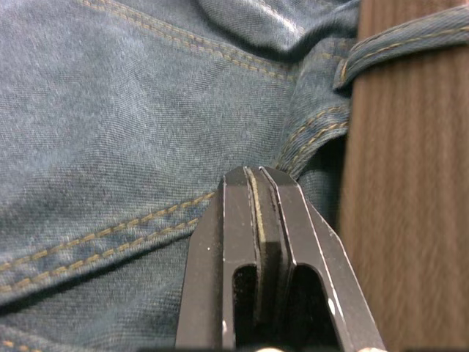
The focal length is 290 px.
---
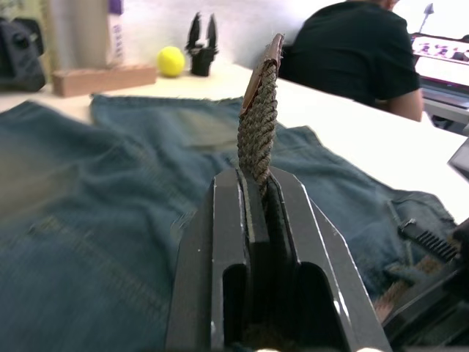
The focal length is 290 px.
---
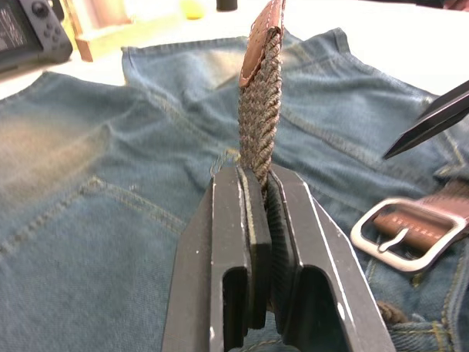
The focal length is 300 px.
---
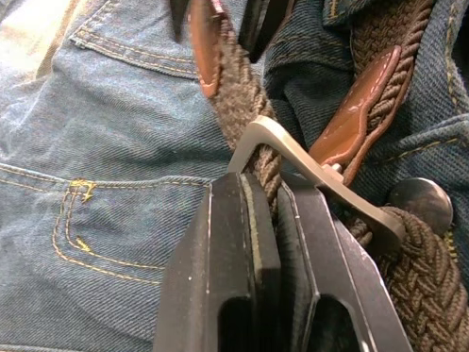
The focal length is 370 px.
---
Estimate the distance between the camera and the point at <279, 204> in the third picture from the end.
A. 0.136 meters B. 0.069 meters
B

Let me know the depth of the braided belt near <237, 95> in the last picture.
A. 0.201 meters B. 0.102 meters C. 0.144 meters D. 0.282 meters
B

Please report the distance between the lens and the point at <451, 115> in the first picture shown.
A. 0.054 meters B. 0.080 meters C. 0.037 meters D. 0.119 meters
B

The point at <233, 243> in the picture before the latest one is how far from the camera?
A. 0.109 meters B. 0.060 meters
B

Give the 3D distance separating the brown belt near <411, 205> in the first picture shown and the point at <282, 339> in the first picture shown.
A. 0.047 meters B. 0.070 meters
A

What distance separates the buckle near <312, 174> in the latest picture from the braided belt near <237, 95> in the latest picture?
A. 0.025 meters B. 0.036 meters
B

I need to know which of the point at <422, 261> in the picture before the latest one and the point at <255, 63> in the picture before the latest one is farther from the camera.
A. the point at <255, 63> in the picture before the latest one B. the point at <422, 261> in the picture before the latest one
B

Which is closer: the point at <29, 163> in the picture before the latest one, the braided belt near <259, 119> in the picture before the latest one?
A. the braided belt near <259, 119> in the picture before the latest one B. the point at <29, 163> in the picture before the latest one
A

